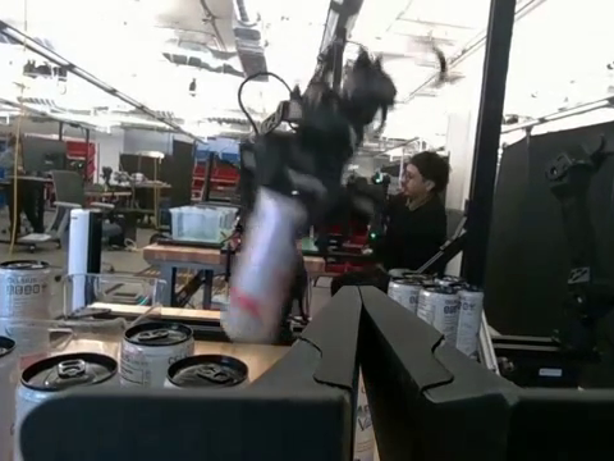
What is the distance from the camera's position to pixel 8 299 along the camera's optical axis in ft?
1.676

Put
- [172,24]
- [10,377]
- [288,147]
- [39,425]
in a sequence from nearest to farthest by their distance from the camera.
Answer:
[39,425]
[10,377]
[288,147]
[172,24]

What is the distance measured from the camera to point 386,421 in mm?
78

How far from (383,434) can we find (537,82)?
4.139 metres

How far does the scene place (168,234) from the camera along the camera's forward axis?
2.132 meters

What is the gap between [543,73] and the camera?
134.60 inches

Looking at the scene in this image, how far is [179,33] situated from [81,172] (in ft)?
6.600

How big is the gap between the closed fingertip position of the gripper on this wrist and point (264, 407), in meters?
0.076

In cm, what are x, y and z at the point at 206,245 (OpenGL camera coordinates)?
(-49.7, -7.4, -208.9)

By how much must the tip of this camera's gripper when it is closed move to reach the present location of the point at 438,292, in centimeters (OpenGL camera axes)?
(18.0, -7.2, -49.7)

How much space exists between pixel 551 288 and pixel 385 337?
9.837 ft

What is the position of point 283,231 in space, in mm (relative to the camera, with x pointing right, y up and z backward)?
(-24, -1, -434)

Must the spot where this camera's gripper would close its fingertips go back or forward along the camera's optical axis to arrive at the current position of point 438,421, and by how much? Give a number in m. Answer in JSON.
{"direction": "back", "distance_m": 0.056}

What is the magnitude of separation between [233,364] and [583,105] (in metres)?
3.871

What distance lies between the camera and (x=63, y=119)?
16.283ft

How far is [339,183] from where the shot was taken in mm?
461

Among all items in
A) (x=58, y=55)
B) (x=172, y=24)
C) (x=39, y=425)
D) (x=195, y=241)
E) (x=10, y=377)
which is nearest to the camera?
(x=39, y=425)

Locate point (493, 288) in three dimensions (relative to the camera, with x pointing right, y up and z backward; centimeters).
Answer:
(152.7, -47.7, -331.8)

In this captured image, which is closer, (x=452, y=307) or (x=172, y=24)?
(x=452, y=307)

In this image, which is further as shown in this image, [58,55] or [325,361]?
[58,55]

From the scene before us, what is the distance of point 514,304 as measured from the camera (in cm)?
298.3

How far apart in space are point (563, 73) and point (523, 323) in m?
2.074

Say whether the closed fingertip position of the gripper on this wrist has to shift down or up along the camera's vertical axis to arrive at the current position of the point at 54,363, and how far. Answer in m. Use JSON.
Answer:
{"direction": "down", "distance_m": 0.068}

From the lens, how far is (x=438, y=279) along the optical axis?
2.251ft

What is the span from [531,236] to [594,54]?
1.499 meters

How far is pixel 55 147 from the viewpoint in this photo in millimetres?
4981

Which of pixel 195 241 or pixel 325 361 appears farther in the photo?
pixel 195 241
